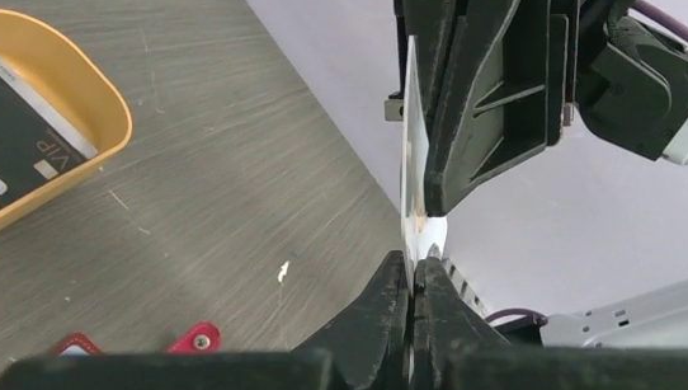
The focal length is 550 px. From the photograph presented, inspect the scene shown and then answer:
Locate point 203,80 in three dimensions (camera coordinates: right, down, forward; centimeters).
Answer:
(-13.2, -11.0, 55.1)

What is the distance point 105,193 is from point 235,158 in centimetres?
14.8

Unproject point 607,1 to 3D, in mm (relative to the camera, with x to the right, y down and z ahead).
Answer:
(130, -96, 256)

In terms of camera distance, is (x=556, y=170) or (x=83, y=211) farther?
(x=556, y=170)

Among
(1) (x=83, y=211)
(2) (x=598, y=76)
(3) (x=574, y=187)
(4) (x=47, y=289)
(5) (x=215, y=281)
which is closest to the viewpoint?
(2) (x=598, y=76)

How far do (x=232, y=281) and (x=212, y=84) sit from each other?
218 mm

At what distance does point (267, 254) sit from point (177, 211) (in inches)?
3.44

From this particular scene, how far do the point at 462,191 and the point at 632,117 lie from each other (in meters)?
0.160

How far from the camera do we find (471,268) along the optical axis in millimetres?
773

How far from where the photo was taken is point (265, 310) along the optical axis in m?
0.443

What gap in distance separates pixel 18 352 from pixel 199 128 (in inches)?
10.01

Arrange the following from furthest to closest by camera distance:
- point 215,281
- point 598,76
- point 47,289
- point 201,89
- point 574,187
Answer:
point 574,187 → point 201,89 → point 215,281 → point 47,289 → point 598,76

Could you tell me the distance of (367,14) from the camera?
2.265 feet

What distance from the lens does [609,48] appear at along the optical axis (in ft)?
0.831

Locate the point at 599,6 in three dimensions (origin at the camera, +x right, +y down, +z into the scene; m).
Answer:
(0.127, -0.094, 0.259)

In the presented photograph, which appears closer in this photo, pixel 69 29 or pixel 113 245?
pixel 113 245

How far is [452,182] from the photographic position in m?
0.156

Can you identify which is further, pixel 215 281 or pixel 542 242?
pixel 542 242

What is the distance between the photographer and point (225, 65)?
1.960 feet

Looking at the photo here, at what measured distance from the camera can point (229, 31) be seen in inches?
25.41

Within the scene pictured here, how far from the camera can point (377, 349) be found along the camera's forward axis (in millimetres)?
82

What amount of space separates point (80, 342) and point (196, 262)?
110 millimetres

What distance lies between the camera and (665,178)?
2.091 ft
